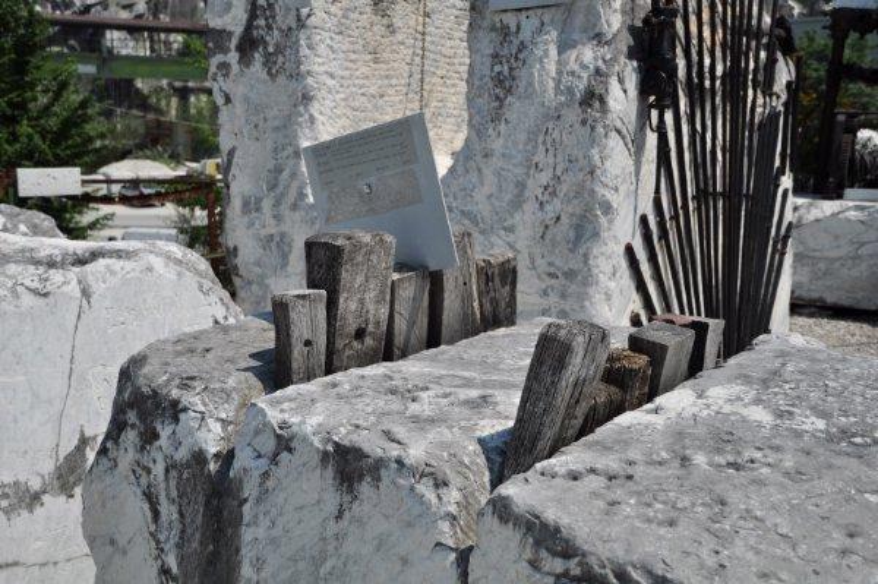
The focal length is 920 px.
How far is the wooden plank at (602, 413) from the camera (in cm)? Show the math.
Edges: (601, 381), (578, 439)
Physical size ≈ 10.7 cm
Size in pixels = √((601 − 578)² + (439 − 381)²) = 62 px
Depth = focal length × physical size ÷ size in pixels = 920 × 10.7 ÷ 62 = 158.8 cm
